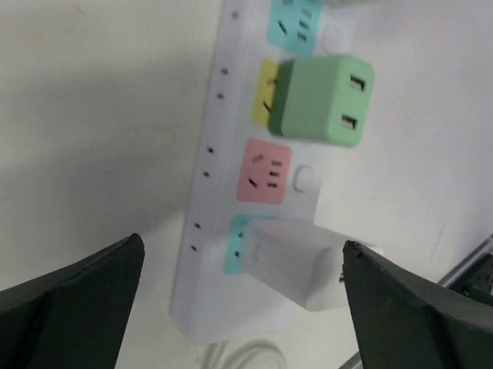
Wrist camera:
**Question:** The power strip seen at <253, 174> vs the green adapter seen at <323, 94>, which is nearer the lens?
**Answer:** The green adapter is nearer.

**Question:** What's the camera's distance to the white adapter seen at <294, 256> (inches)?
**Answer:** The depth is 6.8 inches.

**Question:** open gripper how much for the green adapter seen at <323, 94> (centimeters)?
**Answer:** Looks like 4.9 centimeters.

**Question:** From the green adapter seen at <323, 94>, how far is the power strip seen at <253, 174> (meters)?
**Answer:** They're about 0.057 meters apart.

